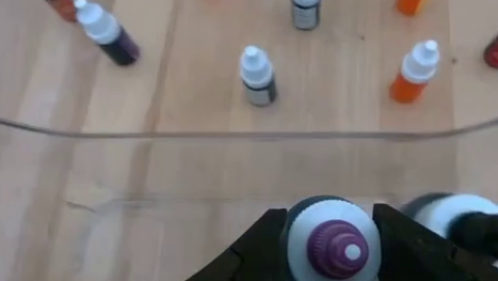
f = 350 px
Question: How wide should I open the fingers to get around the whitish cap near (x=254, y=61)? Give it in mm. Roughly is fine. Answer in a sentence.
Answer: The whitish cap near (x=254, y=61) has a width of 17 millimetres.

